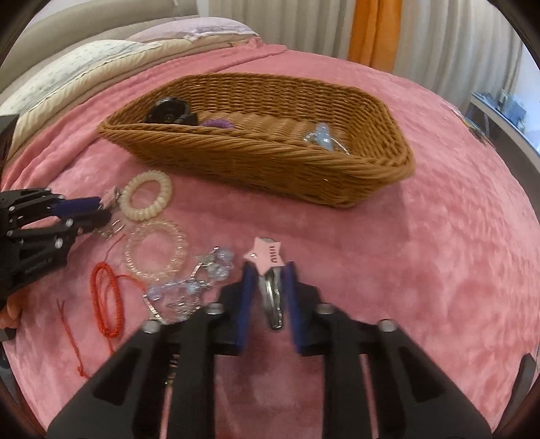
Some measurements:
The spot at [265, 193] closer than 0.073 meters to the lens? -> No.
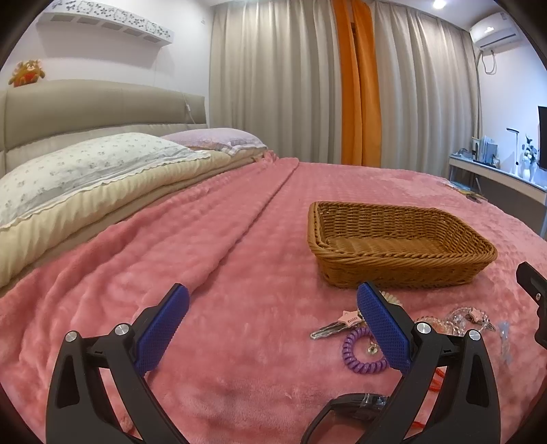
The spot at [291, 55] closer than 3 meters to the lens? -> Yes.
